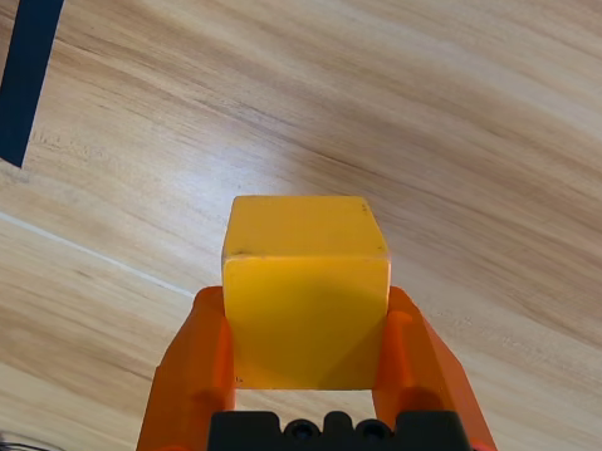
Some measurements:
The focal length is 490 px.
Judging by the image, how wide do you think the yellow block is? I need it in inches. -> 1.6
